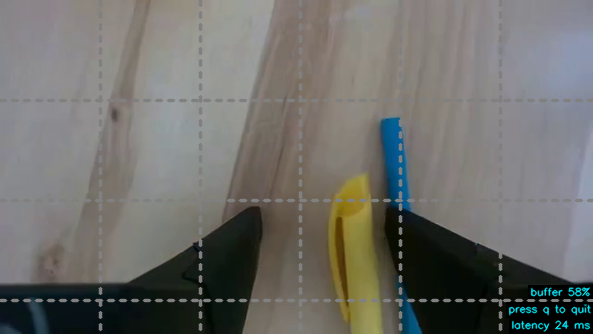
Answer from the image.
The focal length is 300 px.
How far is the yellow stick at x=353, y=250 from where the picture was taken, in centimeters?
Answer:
11.0
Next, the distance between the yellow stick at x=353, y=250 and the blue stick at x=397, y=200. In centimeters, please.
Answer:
2.6
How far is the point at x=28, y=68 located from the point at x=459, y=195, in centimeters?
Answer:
17.6
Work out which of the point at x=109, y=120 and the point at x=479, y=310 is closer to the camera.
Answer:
point at x=479, y=310
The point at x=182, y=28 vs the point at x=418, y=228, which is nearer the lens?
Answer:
point at x=418, y=228
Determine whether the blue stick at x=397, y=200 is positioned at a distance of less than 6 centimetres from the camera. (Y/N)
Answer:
N.
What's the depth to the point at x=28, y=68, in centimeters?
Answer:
10.7
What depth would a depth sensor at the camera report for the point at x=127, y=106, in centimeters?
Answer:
11.2
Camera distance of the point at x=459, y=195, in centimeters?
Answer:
13.0
